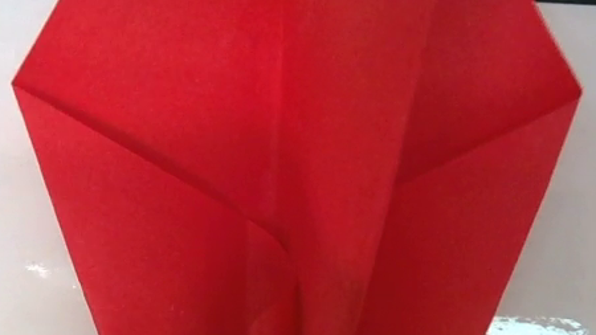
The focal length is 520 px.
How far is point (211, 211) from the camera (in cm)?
9.8
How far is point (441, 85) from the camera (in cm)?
9.7
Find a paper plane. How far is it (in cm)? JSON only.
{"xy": [296, 164], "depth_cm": 9.4}
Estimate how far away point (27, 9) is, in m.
0.10
